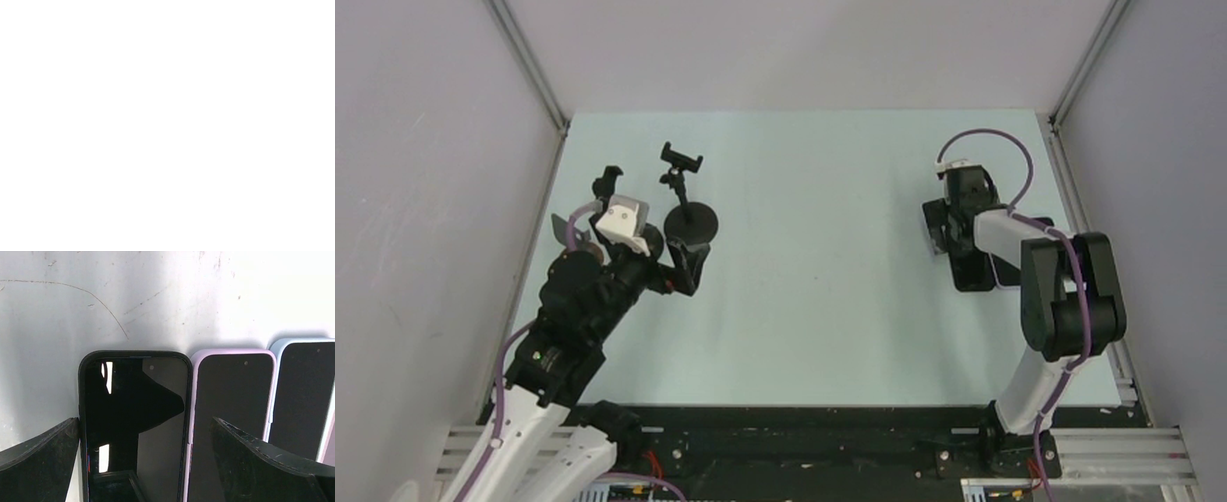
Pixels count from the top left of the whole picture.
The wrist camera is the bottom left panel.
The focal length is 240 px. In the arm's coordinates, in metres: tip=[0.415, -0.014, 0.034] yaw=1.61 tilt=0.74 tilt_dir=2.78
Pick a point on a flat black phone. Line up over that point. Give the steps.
Flat black phone: at (132, 431)
Going straight down, the gripper lands at: (137, 416)
Gap right in the picture ~ -0.004 m
Gap up in the picture ~ -0.011 m
Picture right, in the arm's axes = (cos(yaw), sin(yaw)) = (cos(1.61), sin(1.61)) = (-0.039, 0.999)
Picture up, in the arm's axes = (-sin(yaw), cos(yaw)) = (-0.999, -0.039)
Move = gap right * picture right + gap up * picture up = -0.004 * (-0.039, 0.999) + (-0.011) * (-0.999, -0.039) = (0.011, -0.004) m
Goal = tip + move = (0.415, -0.014) + (0.011, -0.004) = (0.426, -0.018) m
Length of the move = sqrt(0.011**2 + (-0.004)**2) = 0.012 m
Lined up to begin with (within 0.02 m)? 0.012 < 0.02, so yes
